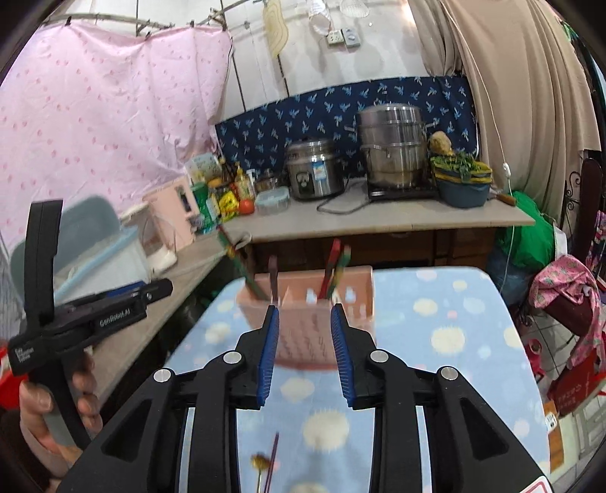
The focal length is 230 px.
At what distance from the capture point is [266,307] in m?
0.295

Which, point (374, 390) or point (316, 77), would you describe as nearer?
point (374, 390)

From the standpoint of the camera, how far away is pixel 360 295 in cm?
33.0

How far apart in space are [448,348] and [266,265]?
0.807 meters

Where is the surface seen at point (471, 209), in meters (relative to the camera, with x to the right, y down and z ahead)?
(0.592, -0.161, 0.668)

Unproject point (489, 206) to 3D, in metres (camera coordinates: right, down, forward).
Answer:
(0.694, -0.182, 0.666)

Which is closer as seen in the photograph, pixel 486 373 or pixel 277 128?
pixel 486 373

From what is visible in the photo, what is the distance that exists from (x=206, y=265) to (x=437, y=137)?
99.4 cm

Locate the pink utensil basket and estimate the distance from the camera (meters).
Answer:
(314,322), 0.292 meters

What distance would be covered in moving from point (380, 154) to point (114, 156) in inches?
39.47

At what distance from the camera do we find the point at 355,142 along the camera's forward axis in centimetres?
110.3

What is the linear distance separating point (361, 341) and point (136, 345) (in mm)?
491

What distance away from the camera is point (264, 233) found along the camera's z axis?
815 millimetres

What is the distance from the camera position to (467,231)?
714 mm

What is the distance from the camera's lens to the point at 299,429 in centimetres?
25.8

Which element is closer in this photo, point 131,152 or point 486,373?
point 486,373

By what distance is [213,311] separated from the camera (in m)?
0.545

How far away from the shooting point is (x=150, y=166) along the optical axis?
2.595 ft
